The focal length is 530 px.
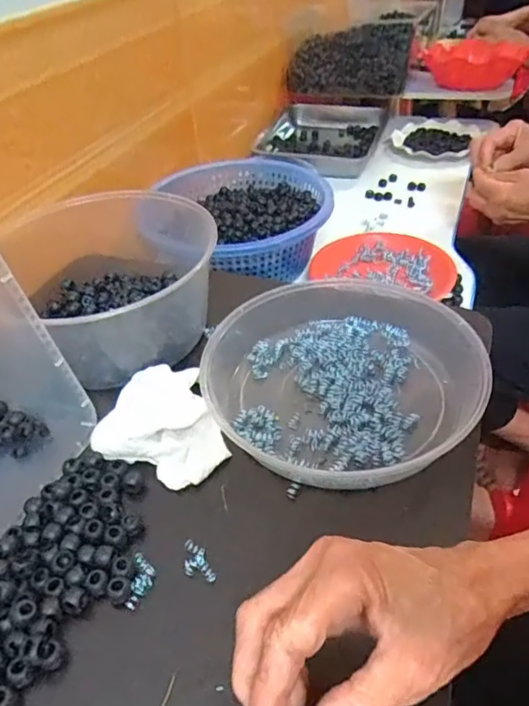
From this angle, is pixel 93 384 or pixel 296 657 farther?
pixel 93 384

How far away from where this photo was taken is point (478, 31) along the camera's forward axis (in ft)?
4.48

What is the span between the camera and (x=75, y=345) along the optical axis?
469 mm

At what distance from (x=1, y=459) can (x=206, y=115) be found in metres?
1.01

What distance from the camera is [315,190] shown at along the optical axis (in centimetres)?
80.9

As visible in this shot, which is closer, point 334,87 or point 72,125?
point 72,125

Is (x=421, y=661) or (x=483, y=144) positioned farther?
(x=483, y=144)

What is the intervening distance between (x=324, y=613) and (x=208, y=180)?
77.5cm

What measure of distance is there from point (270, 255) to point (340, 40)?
80.5 centimetres

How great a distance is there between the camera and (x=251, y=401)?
46.4cm

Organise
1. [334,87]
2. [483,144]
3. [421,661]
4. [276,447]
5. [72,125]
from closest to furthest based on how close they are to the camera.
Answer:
[421,661], [276,447], [72,125], [483,144], [334,87]

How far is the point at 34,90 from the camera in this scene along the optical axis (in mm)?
562

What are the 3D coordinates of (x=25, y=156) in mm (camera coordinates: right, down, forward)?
(-257, -211, 569)

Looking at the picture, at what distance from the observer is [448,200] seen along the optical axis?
0.91m

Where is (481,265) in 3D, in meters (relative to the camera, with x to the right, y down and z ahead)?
(0.379, -0.153, 0.924)

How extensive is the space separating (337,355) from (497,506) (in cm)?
77.7

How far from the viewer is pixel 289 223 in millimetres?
749

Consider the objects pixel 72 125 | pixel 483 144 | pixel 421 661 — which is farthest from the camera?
pixel 483 144

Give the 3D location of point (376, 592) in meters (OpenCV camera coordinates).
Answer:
(0.049, 0.105, 0.233)

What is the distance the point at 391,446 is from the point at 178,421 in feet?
0.55

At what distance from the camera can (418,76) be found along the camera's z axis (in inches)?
49.05

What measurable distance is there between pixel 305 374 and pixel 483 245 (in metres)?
0.59

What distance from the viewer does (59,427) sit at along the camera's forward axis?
0.44m
